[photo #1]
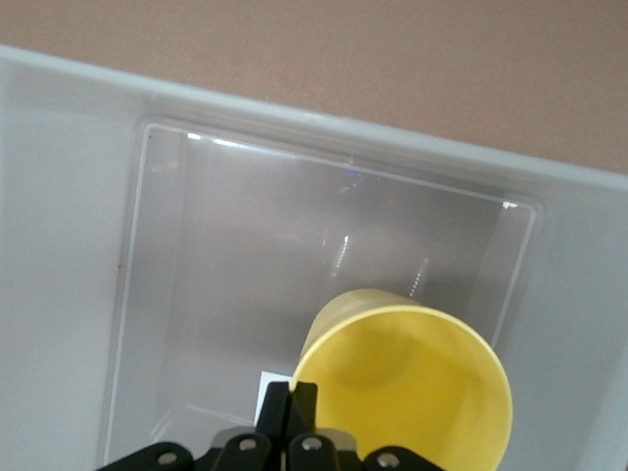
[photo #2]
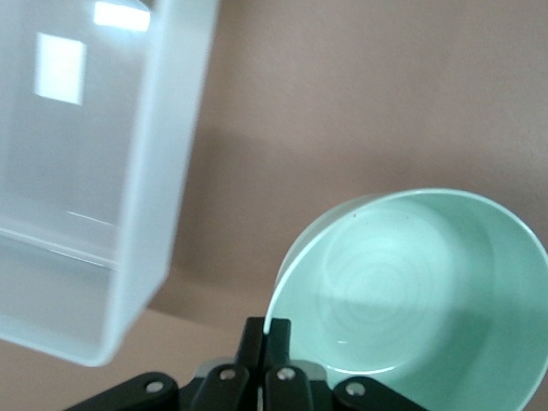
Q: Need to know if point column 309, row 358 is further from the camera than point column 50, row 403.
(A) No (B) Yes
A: A
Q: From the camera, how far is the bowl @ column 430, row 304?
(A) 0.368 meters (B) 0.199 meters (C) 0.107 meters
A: B
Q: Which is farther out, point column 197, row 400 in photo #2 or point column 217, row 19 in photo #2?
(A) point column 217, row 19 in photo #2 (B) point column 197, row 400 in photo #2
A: A
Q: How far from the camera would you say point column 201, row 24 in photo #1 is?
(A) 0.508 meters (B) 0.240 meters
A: B
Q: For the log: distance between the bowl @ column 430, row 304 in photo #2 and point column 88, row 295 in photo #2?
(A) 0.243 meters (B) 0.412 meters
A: A
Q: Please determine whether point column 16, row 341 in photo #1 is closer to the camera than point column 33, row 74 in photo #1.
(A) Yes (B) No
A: B
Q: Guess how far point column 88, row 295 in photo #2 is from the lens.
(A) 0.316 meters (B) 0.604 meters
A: A
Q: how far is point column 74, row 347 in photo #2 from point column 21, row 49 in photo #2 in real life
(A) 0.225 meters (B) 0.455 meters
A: A
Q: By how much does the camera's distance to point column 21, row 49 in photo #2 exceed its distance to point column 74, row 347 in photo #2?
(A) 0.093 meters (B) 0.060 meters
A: B
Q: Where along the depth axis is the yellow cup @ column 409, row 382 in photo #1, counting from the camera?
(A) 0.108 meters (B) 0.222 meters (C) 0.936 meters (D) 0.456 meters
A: B
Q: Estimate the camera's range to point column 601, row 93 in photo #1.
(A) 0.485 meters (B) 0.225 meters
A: B
